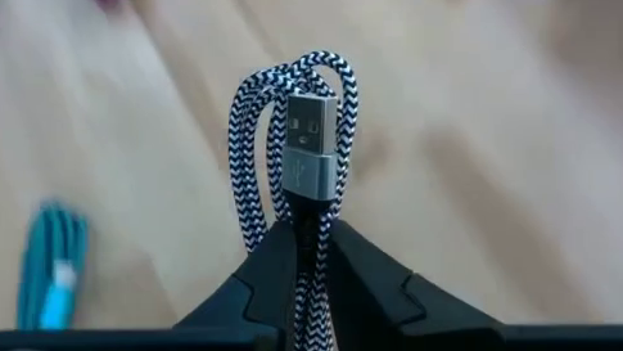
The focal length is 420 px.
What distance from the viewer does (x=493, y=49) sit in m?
0.175

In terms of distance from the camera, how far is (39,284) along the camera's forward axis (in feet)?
0.502

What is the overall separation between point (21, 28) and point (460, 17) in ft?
0.683

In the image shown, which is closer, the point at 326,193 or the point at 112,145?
the point at 326,193

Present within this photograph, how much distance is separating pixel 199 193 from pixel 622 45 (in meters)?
0.177

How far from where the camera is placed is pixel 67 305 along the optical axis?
15.3cm

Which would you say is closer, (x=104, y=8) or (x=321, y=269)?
(x=321, y=269)

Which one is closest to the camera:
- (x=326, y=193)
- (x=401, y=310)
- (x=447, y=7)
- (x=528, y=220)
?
(x=401, y=310)

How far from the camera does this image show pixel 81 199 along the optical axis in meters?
0.173

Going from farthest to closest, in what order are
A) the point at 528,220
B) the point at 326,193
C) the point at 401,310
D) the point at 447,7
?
the point at 447,7 > the point at 528,220 > the point at 326,193 > the point at 401,310

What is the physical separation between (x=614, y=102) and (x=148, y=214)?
188mm

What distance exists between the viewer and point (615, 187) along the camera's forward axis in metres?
0.160

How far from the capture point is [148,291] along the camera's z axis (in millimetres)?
162

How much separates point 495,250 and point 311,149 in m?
0.095

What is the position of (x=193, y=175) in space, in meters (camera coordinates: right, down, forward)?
(-0.050, 0.000, 0.172)

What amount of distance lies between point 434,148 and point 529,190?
0.122ft

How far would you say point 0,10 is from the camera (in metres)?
0.200

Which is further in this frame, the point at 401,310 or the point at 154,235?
the point at 154,235

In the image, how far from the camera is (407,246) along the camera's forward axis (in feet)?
0.523

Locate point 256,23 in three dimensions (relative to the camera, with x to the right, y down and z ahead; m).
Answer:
(-0.025, -0.068, 0.186)

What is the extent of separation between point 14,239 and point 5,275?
0.015 meters

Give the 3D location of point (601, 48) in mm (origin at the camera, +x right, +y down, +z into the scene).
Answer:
(114, -50, 172)

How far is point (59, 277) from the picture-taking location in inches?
6.00
